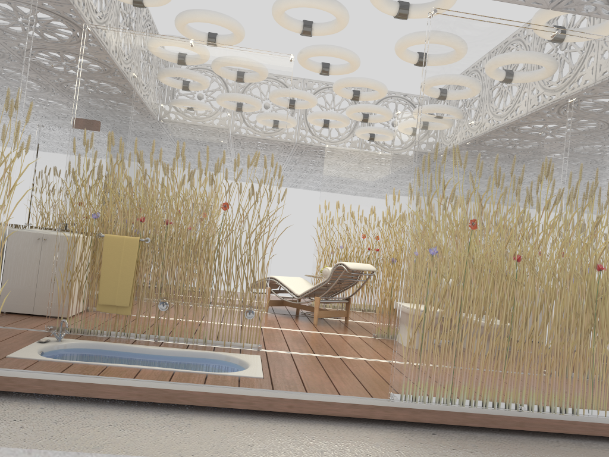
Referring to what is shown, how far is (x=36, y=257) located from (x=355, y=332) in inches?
137

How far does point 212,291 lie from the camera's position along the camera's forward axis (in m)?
4.52

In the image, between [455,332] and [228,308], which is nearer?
[455,332]

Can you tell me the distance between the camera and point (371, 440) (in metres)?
3.15

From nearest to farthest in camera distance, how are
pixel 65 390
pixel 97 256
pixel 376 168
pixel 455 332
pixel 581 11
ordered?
pixel 65 390
pixel 455 332
pixel 581 11
pixel 97 256
pixel 376 168

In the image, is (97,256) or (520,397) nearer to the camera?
(520,397)

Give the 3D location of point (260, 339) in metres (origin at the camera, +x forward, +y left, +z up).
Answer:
(4.56, 0.38, -0.96)

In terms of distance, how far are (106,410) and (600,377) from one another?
10.6ft

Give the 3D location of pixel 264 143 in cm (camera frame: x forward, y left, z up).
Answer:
(460, 35, 74)

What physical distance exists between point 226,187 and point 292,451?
2392 millimetres

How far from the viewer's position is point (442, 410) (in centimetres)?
346

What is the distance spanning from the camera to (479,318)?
137 inches

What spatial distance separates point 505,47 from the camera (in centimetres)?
355

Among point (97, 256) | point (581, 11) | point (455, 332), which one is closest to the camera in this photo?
point (455, 332)

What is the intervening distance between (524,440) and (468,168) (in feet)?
6.00

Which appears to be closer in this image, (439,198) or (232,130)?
(439,198)

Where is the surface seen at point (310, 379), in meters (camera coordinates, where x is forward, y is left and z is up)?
(3.77, -0.04, -1.08)

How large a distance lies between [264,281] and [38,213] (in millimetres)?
2705

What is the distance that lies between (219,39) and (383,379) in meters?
3.89

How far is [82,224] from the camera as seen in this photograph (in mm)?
4415

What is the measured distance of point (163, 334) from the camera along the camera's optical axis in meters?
4.47

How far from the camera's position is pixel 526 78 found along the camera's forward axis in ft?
11.7

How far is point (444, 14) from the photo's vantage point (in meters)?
3.51
